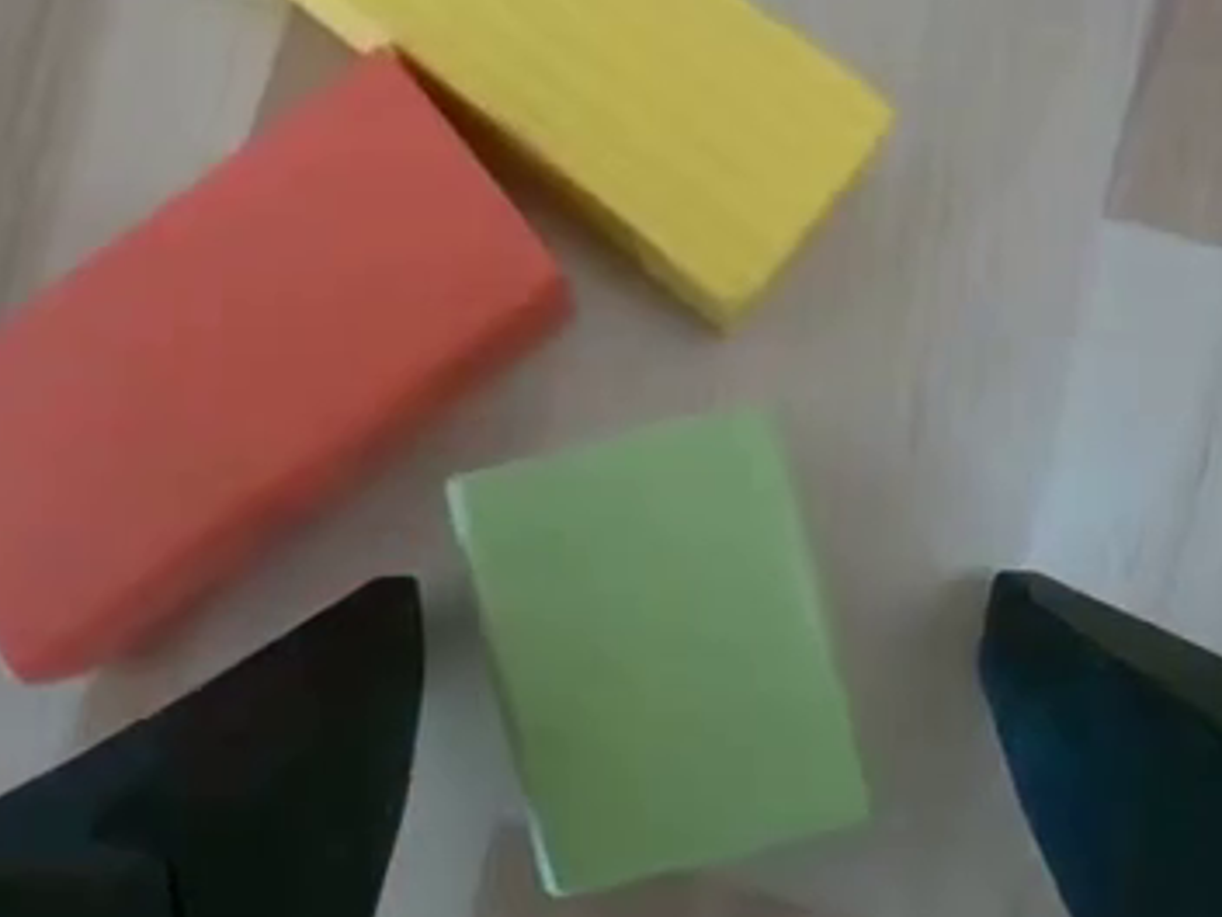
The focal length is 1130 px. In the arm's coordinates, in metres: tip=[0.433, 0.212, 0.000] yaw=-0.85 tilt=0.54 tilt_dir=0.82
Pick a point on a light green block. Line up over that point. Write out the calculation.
Light green block: at (661, 647)
Spot straight below the gripper: (710, 628)
Offset right in the picture ≈ -0.004 m
Offset up in the picture ≈ -0.002 m
Picture right, in the arm's axes = (cos(yaw), sin(yaw)) = (cos(-0.85), sin(-0.85)) = (0.660, -0.751)
Picture up, in the arm's axes = (-sin(yaw), cos(yaw)) = (0.751, 0.660)
Move = offset right × picture right + offset up × picture up = -0.004 × (0.660, -0.751) + (-0.002) × (0.751, 0.660) = (-0.004, 0.002) m
Target = tip + move = (0.433, 0.212) + (-0.004, 0.002) = (0.429, 0.214) m
Distance to move = √((-0.004)² + 0.002²) = 0.004 m
Lined up to begin with (within 0.02 m)? 0.004 < 0.02, so yes
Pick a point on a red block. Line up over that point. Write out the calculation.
Red block: at (210, 356)
Spot straight below the gripper: (710, 628)
Offset right in the picture ≈ -0.045 m
Offset up in the picture ≈ 0.023 m
Picture right, in the arm's axes = (cos(yaw), sin(yaw)) = (cos(-0.85), sin(-0.85)) = (0.660, -0.751)
Picture up, in the arm's axes = (-sin(yaw), cos(yaw)) = (0.751, 0.660)
Move = offset right × picture right + offset up × picture up = -0.045 × (0.660, -0.751) + 0.023 × (0.751, 0.660) = (-0.012, 0.049) m
Target = tip + move = (0.433, 0.212) + (-0.012, 0.049) = (0.421, 0.261) m
Distance to move = √((-0.012)² + 0.049²) = 0.050 m
Lined up to begin with (within 0.02 m)? 0.050 ≥ 0.02, so no
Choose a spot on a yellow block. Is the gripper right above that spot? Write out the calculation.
Yellow block: at (522, 29)
Spot straight below the gripper: (710, 628)
Offset right in the picture ≈ -0.017 m
Offset up in the picture ≈ 0.053 m
Picture right, in the arm's axes = (cos(yaw), sin(yaw)) = (cos(-0.85), sin(-0.85)) = (0.660, -0.751)
Picture up, in the arm's axes = (-sin(yaw), cos(yaw)) = (0.751, 0.660)
Move = offset right × picture right + offset up × picture up = -0.017 × (0.660, -0.751) + 0.053 × (0.751, 0.660) = (0.029, 0.048) m
Target = tip + move = (0.433, 0.212) + (0.029, 0.048) = (0.462, 0.260) m
Distance to move = √(0.029² + 0.048²) = 0.056 m
Lined up (within 0.02 m)? 0.056 ≥ 0.02, so no
